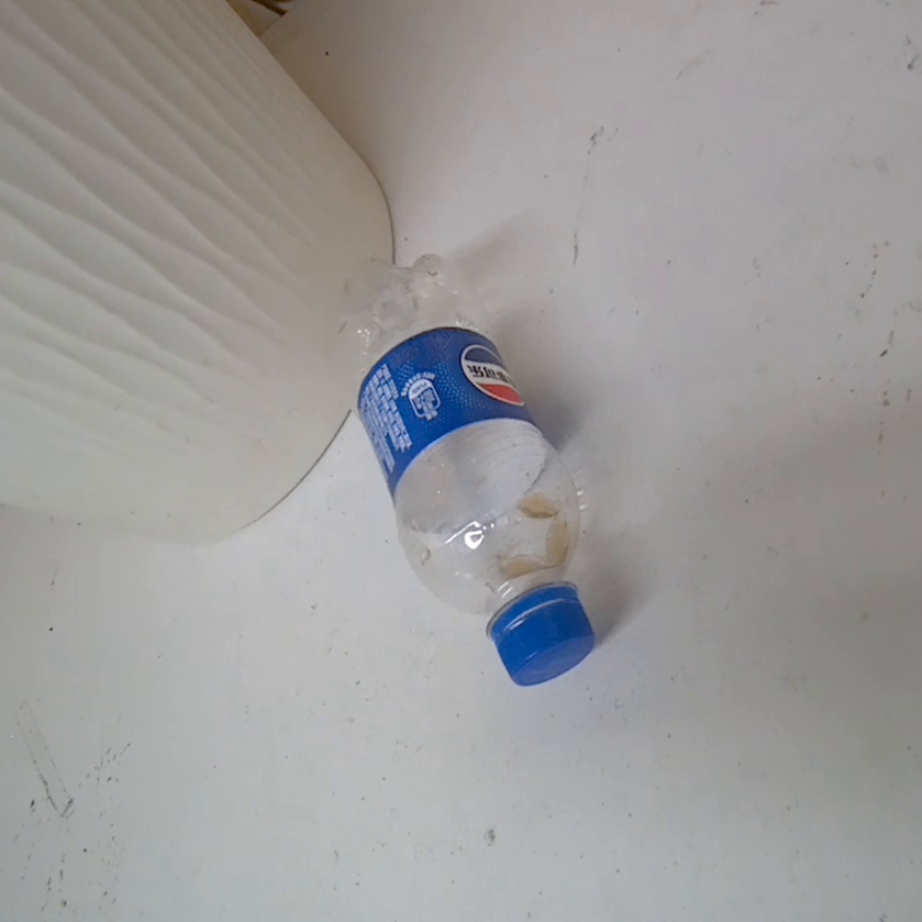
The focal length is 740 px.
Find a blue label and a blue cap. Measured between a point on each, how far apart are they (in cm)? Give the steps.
Blue label: pixel (435, 384), depth ≈ 24.3 cm
Blue cap: pixel (537, 631), depth ≈ 22.6 cm
Offset in the image plane ≈ 8.2 cm
Depth offset = 24.3 − 22.6 = 1.7 cm
Total distance = √(offset in the image plane² + depth offset²) = √(8.2² + 1.7²) = 8.4 cm
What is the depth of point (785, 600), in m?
0.228
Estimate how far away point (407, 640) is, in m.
0.298
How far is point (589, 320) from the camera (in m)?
0.291
